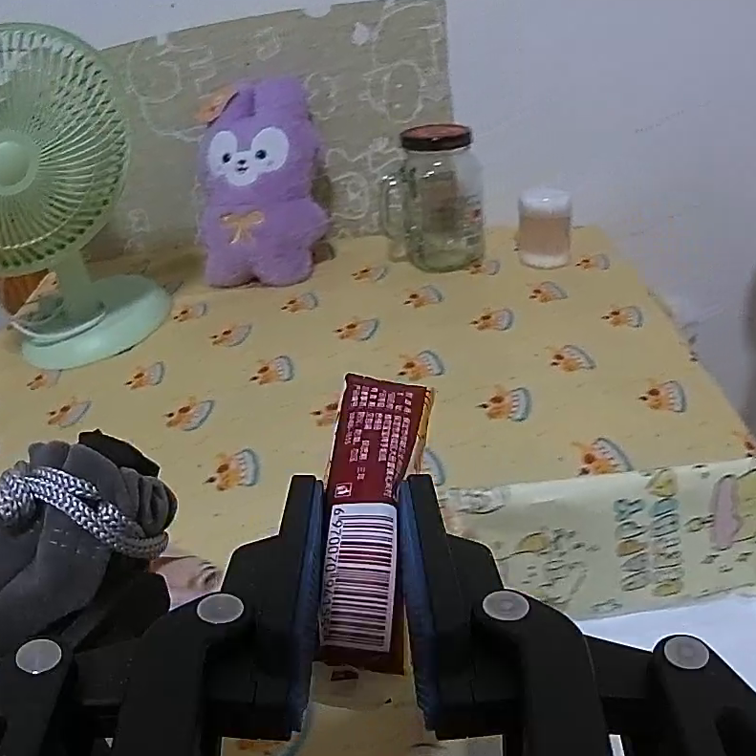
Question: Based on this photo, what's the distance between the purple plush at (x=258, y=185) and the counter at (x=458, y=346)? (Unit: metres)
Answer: 0.263 metres

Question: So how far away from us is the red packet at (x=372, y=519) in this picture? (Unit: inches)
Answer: 4.4 inches

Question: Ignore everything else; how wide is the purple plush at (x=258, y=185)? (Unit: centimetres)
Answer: 12.2 centimetres

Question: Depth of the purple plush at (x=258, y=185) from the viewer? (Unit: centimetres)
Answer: 57.3 centimetres

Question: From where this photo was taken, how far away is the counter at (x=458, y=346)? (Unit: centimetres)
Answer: 47.1 centimetres

